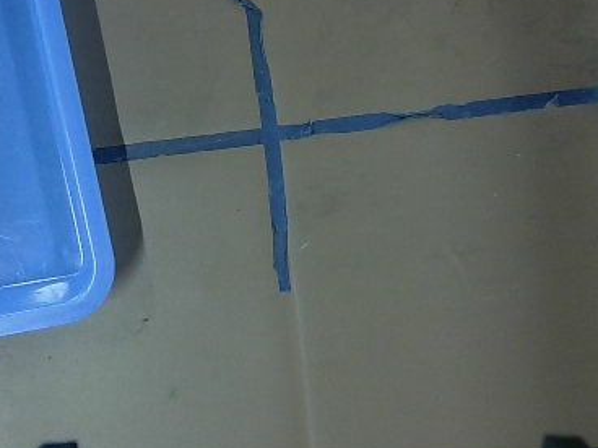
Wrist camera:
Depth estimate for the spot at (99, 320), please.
Approx. 483 mm.
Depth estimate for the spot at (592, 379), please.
Approx. 513 mm.
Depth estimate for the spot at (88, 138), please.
Approx. 432 mm.
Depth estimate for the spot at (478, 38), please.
Approx. 465 mm.
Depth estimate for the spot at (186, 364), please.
Approx. 492 mm.
